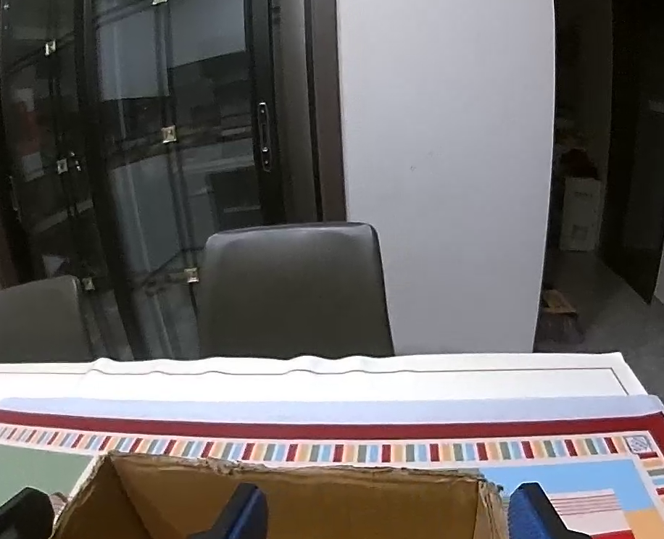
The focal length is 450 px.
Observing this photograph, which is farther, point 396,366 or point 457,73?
point 457,73

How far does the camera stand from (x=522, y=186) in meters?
1.170

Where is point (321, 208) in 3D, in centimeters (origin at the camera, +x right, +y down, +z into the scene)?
(-3.2, -18.0, 130.4)

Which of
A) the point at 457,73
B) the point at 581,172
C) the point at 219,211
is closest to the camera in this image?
the point at 457,73

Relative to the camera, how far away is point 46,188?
5.067 ft

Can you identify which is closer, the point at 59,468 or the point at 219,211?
the point at 59,468

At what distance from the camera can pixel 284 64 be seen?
124.7 centimetres

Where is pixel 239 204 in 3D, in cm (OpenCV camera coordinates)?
(-30.1, -21.8, 143.6)

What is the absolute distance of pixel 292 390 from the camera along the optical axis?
1.740ft

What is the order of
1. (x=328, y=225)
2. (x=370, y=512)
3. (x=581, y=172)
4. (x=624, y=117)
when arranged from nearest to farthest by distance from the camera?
(x=370, y=512)
(x=328, y=225)
(x=624, y=117)
(x=581, y=172)

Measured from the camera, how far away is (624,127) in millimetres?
2528

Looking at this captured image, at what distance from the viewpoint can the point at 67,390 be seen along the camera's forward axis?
58.8cm

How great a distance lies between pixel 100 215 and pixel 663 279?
2.767 m

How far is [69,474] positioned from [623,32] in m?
3.544

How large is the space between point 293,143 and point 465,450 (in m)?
1.121

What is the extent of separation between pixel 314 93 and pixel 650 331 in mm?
2014

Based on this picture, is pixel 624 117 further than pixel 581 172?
No

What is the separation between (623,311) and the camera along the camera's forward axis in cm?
214.5

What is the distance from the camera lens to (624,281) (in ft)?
8.362

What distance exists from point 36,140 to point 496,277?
179.1cm

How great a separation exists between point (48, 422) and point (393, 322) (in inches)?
41.06

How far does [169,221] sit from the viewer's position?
1496 mm

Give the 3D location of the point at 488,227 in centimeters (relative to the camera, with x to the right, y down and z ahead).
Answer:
(44.0, -13.3, 122.3)
